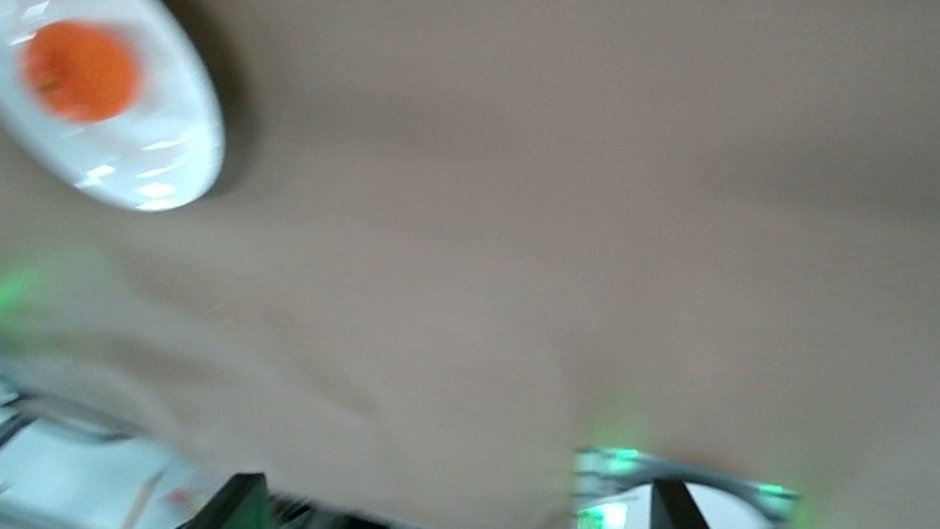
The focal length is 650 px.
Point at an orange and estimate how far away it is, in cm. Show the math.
Position in the image: (79, 68)
Endpoints: (22, 72), (141, 72)
Size in the image = 141 − 22 = 119 px
Real size ≈ 8.9 cm
Depth = focal length × real size ÷ size in the image = 650 × 8.9 ÷ 119 = 48.6 cm
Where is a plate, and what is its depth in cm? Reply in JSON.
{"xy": [160, 168], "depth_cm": 52.7}
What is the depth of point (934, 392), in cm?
44.5
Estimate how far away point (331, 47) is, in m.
0.433
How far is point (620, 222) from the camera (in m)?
0.444
